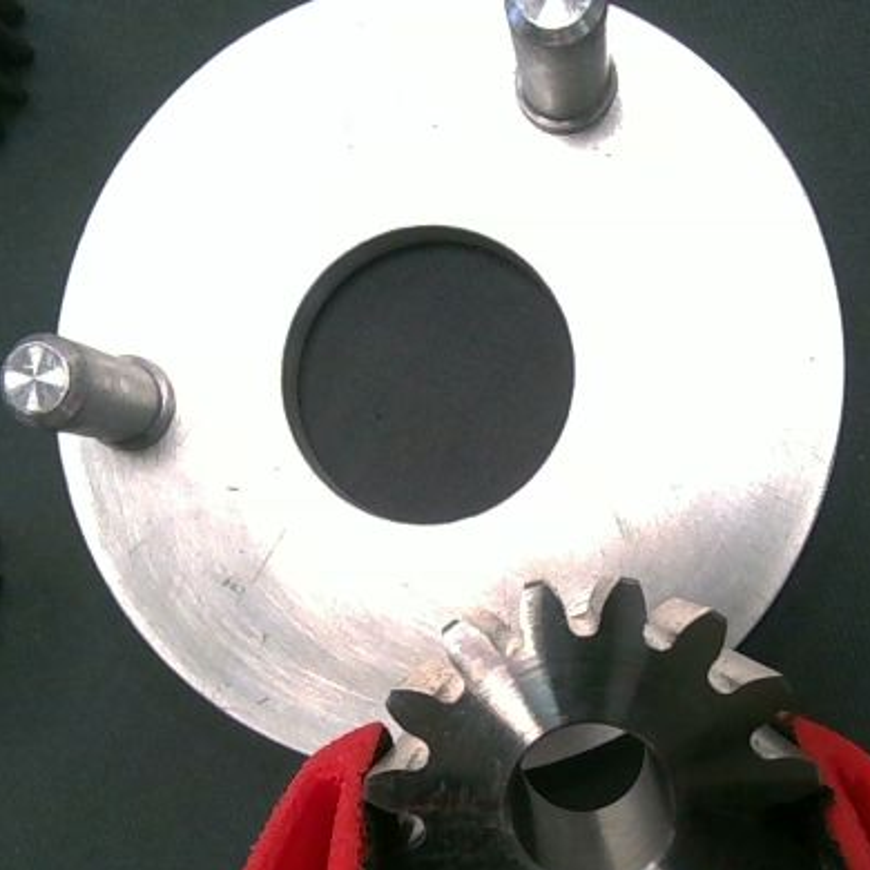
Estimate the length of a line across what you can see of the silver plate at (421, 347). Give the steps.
True span ≈ 13.1 cm
Edge pixels: (64, 440), (822, 243)
Apparent span = √((822 − 64)² + (440 − 243)²) = 783 px
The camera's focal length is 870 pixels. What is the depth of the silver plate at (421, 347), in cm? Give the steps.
Depth = focal length × true span / apparent span = 870 × 13.1 / 783 = 14.6 cm
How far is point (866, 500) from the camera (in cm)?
14.0
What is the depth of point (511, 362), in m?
0.147
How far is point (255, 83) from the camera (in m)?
0.145
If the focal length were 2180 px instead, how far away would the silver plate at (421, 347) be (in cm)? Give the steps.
Depth = focal length × true span / apparent span = 2180 × 13.1 / 783 = 36.5 cm
